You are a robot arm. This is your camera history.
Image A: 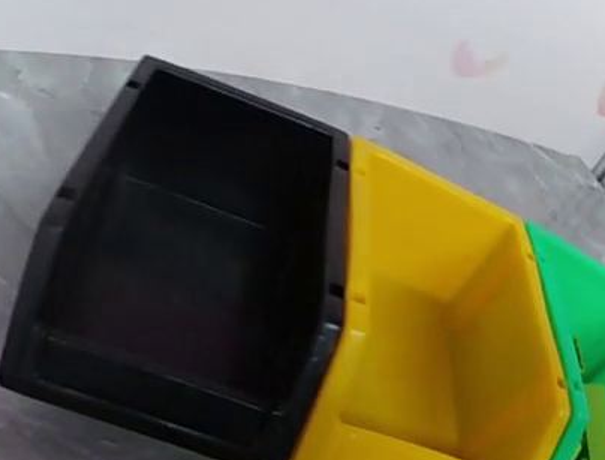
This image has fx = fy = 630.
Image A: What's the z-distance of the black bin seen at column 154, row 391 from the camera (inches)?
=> Maybe 9.0 in.
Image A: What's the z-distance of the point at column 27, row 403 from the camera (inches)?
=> I'd estimate 9.5 in.
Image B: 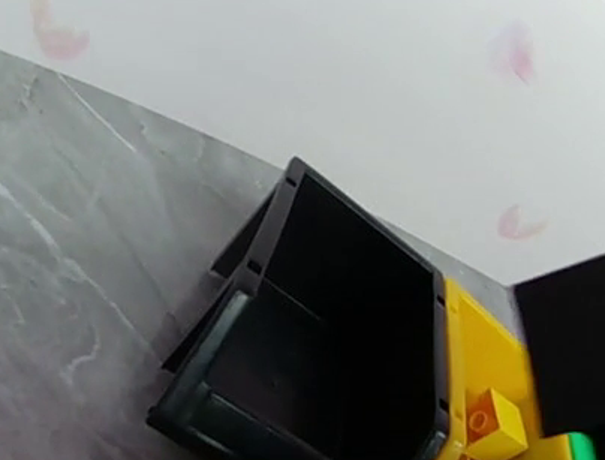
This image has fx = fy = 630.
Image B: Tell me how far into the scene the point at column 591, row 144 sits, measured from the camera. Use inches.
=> The point at column 591, row 144 sits about 23.3 in away.
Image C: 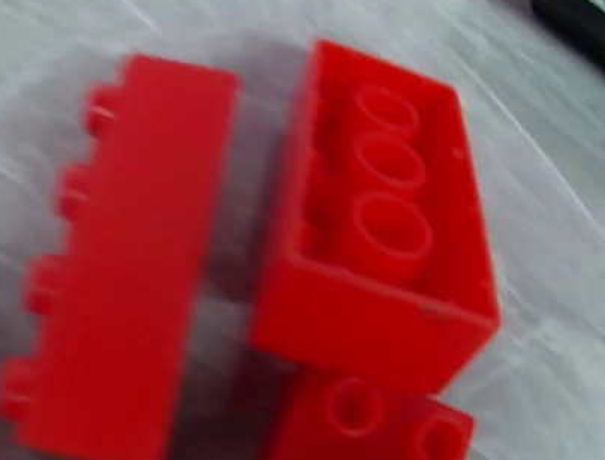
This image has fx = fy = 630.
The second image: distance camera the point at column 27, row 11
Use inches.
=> I'd say 15.6 in.
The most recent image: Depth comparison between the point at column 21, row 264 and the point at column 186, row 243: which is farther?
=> The point at column 21, row 264 lies farther out.
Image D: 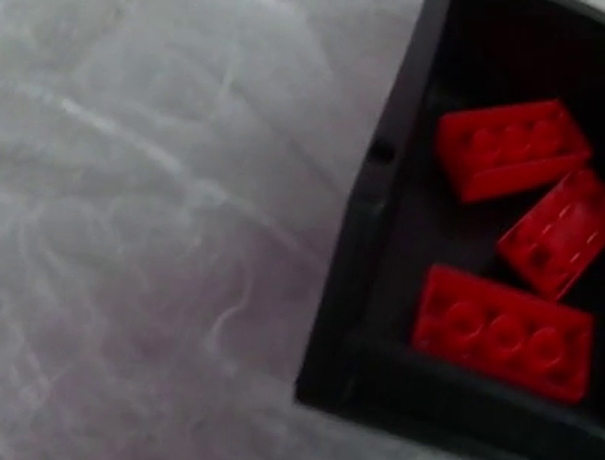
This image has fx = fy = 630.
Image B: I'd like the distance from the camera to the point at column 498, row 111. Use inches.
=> Roughly 21.5 in.
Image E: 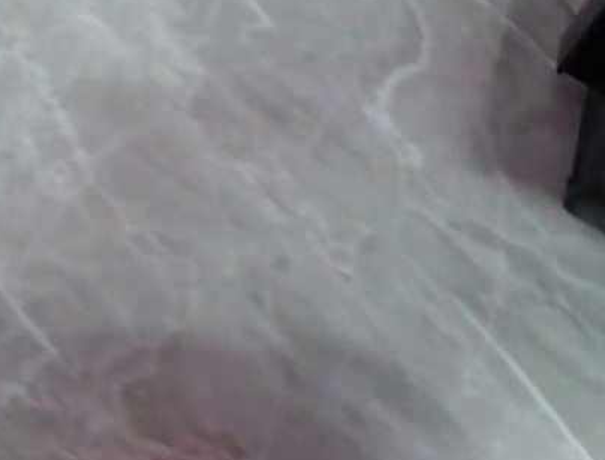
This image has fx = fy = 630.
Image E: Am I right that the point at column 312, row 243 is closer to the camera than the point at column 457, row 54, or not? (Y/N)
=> Y
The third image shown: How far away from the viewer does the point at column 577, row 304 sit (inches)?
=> It's 5.6 in away.
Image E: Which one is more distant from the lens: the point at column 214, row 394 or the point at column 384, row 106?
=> The point at column 384, row 106, I'd say.
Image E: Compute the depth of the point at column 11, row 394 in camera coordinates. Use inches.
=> The depth is 4.0 in.
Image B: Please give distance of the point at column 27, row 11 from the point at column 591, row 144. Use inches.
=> Approximately 20.8 in.
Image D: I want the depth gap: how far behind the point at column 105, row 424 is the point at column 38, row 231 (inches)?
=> 1.6 in.
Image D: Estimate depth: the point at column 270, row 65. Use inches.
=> Looks like 11.9 in.
